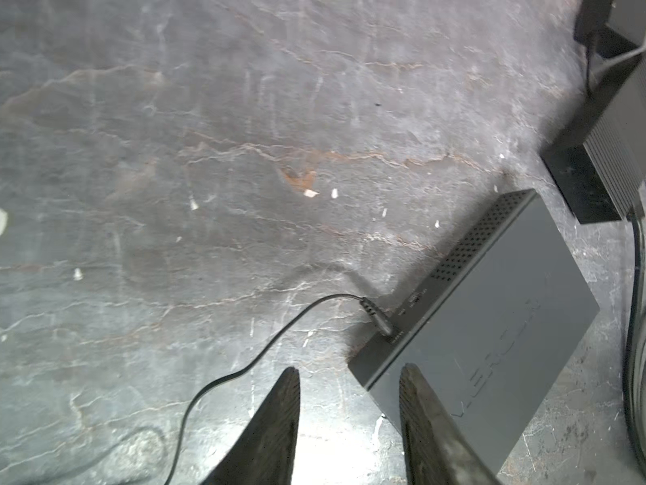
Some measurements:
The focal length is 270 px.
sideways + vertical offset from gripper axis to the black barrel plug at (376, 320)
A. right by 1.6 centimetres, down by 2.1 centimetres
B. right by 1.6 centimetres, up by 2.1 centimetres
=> A
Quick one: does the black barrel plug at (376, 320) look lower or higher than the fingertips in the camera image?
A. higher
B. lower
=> A
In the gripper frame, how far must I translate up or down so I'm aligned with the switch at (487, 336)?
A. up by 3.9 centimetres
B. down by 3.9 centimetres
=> B
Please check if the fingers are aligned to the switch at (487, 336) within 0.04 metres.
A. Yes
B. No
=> B
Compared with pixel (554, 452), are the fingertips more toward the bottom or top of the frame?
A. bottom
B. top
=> B
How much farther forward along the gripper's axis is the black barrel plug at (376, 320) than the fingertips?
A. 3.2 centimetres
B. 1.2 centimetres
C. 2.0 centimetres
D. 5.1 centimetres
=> D
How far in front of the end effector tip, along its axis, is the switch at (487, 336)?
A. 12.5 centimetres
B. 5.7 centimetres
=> B
